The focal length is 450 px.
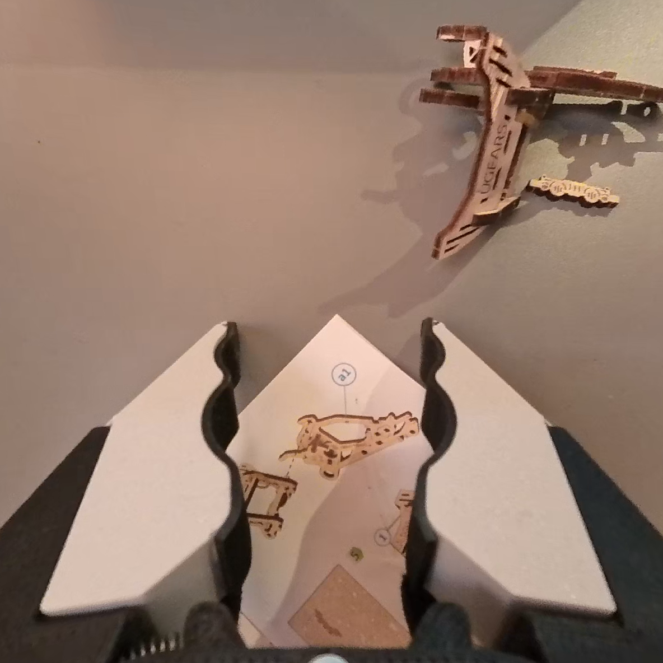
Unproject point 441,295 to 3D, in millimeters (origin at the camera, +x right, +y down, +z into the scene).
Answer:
(38, -11, 159)

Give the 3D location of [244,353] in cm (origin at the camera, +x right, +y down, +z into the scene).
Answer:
(-2.9, 0.8, 15.1)

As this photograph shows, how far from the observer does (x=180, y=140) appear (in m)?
0.176

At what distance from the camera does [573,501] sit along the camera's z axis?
0.073 m

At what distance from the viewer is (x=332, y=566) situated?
0.127 metres

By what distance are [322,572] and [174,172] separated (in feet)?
0.482

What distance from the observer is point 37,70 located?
0.184 m

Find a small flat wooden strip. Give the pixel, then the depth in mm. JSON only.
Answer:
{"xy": [573, 191], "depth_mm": 168}

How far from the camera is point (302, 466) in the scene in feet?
0.447

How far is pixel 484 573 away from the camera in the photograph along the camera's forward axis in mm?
61

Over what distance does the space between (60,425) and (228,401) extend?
76 mm

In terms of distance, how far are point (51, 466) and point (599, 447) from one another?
17.6 centimetres

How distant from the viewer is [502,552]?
6.4 cm

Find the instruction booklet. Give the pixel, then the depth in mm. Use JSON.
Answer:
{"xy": [335, 475], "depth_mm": 136}

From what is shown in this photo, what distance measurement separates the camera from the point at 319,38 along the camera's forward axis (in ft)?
0.628
